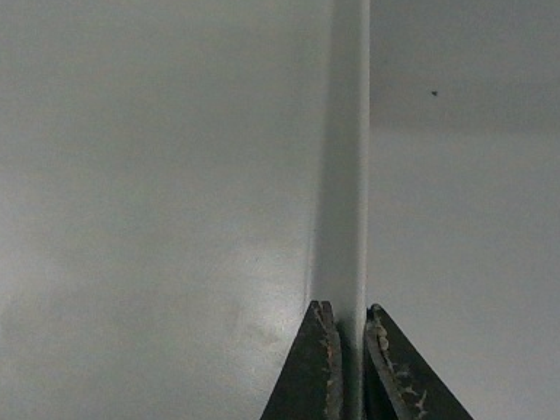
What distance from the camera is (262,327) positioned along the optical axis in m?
0.106

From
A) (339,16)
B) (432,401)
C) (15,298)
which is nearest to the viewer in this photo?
(432,401)

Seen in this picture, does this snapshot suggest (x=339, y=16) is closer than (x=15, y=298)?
No

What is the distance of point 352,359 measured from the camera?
0.083 metres

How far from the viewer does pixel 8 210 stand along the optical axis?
119 mm

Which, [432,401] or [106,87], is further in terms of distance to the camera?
[106,87]

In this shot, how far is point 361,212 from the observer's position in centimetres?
9.7

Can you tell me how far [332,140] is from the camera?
0.397ft

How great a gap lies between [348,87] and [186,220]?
0.140ft

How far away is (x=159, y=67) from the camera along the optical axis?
136mm

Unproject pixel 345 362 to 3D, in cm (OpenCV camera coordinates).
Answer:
(0.9, 2.1, 8.1)

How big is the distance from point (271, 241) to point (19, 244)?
50 millimetres

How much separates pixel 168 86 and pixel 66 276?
0.159 feet

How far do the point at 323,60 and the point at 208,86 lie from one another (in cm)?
2.7

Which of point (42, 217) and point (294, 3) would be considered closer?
point (42, 217)

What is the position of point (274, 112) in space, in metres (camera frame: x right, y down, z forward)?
(-0.001, -0.022, 0.130)

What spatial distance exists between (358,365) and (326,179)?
0.150ft

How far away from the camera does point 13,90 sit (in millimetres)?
132

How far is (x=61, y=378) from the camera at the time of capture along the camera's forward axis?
0.105 m

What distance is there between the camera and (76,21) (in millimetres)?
141

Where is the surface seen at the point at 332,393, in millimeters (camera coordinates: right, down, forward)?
(7, 23, 75)

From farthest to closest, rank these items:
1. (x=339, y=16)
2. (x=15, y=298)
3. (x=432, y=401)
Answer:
(x=339, y=16), (x=15, y=298), (x=432, y=401)

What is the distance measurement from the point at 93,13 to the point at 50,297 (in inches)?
2.81
